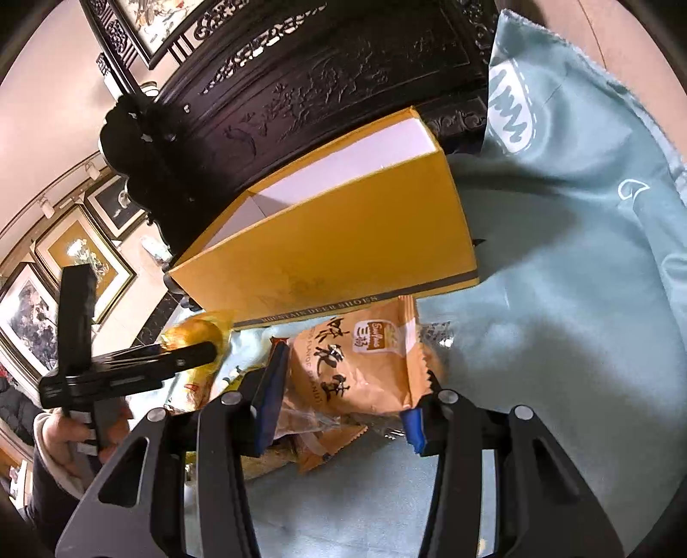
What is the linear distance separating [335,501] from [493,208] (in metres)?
0.305

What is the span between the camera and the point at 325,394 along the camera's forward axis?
0.316 ft

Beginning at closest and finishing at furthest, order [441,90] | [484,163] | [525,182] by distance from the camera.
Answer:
[525,182], [484,163], [441,90]

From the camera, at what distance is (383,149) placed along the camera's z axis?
34.1 cm

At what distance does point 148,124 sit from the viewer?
39.2 centimetres

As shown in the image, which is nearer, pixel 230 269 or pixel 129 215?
pixel 230 269

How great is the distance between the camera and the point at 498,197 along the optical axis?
0.835 feet

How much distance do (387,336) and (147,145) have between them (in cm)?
62.3

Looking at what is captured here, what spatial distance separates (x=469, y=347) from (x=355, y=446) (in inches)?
4.07

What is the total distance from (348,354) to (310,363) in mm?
17

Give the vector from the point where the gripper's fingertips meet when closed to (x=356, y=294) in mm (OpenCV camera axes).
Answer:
(12, -25, 106)

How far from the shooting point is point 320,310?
26.3 cm

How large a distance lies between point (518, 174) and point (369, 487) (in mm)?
328

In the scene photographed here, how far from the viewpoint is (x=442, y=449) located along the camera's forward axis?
6.1 cm

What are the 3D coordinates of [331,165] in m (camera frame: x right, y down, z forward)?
(-0.015, -0.175, 0.377)

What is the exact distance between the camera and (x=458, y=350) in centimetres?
16.9

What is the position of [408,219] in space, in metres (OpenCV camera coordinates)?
(0.046, -0.041, 0.172)

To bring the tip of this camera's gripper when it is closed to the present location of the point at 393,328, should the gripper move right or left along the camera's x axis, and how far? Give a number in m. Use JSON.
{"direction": "right", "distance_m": 0.021}

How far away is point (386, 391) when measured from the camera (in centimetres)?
8.6

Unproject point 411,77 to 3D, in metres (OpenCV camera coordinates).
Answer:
(0.109, -0.318, 0.312)

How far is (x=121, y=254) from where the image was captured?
7.813ft

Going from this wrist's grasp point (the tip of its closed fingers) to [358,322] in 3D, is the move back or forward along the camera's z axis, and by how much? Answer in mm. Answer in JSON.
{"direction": "back", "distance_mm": 19}

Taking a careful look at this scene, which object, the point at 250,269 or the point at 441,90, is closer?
the point at 250,269

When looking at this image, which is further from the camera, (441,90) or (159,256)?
(159,256)

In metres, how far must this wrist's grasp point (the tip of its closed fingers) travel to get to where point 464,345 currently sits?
0.095

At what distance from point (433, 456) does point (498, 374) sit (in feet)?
0.217

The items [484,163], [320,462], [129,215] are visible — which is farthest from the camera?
[129,215]
